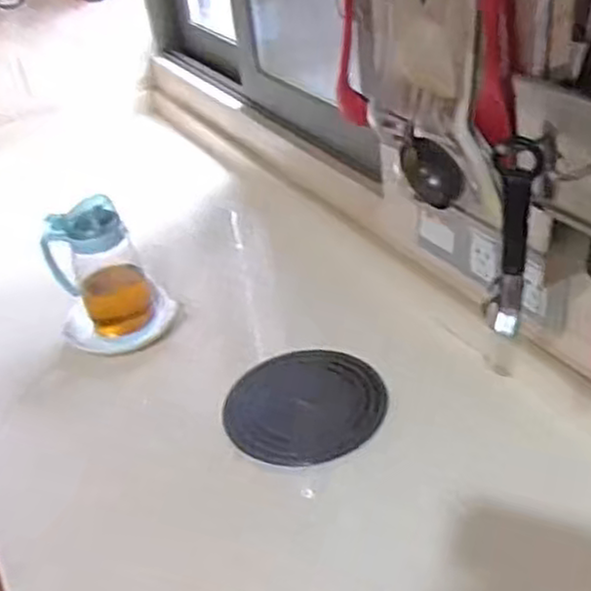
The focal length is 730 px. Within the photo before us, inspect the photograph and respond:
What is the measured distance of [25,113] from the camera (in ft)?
5.401

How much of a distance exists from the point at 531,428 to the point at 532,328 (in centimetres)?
11.3

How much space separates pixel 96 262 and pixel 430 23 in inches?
20.60

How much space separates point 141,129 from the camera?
1771 mm

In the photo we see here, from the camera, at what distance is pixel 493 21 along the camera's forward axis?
647 mm

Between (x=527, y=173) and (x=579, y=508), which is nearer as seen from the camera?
(x=527, y=173)

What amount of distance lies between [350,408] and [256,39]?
71.9 centimetres

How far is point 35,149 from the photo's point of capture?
1.713m

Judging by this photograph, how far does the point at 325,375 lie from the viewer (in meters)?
0.868

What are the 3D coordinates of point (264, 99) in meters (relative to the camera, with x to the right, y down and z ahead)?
(-0.050, -0.345, 1.312)

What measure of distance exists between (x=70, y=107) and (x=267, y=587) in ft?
4.179

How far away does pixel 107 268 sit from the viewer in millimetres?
980

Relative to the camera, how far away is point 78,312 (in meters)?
1.023

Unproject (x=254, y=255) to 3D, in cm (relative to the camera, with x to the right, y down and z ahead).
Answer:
(-6.9, -7.1, 130.7)

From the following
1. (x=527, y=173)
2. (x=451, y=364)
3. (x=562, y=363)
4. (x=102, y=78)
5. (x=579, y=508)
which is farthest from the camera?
(x=102, y=78)

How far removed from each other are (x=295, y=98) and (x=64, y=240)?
516mm

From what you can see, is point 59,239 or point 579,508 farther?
point 59,239

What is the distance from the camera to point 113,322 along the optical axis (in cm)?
100.5

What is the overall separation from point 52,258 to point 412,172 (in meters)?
0.466

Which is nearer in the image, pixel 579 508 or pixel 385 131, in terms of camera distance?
pixel 579 508

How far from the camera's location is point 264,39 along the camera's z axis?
1265 mm

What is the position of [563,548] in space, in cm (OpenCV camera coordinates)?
(25.0, 23.6, 66.1)

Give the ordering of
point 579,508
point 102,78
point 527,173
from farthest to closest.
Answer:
point 102,78 → point 579,508 → point 527,173
